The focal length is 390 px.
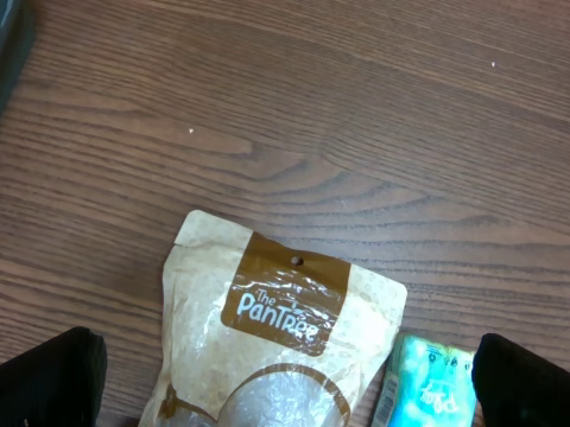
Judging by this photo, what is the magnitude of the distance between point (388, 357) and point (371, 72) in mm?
205

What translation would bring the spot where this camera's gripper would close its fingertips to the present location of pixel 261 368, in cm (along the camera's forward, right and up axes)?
(12.8, -1.3, -5.6)

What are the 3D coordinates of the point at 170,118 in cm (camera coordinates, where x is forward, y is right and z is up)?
(27.0, -8.0, 6.7)

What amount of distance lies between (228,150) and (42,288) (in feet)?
0.492

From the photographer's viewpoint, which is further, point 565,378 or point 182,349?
point 182,349

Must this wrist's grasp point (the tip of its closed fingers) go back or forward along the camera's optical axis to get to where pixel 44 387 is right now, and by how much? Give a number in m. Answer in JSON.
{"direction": "back", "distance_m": 0.020}

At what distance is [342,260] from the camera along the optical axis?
256 millimetres

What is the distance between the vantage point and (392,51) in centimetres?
29.6

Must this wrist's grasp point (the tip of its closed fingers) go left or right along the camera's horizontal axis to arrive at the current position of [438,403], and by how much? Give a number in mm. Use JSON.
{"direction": "right", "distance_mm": 93}

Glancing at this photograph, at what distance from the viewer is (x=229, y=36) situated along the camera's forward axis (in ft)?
0.935

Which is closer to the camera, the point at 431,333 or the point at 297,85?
the point at 431,333

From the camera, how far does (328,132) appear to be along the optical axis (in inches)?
11.01

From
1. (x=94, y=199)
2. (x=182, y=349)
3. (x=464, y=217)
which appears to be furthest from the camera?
(x=464, y=217)

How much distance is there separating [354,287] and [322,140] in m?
0.106

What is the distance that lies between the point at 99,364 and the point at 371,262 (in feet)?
0.655

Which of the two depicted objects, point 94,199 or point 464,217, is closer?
point 94,199

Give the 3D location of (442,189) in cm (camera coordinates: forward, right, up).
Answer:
(28.1, 11.5, 1.8)

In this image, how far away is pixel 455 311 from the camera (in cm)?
26.7

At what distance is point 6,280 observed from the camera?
24.3cm

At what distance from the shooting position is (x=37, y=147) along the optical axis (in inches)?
10.15

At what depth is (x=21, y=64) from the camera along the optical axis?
0.863 feet

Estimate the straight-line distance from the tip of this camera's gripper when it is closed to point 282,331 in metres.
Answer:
0.138

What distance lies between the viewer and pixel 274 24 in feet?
0.952

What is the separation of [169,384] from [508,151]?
0.285 m

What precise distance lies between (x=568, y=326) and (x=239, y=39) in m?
0.317

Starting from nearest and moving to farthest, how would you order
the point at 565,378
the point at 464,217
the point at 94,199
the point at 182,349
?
the point at 565,378 < the point at 182,349 < the point at 94,199 < the point at 464,217

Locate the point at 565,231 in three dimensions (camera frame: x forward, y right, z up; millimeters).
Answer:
(285, 210, -14)
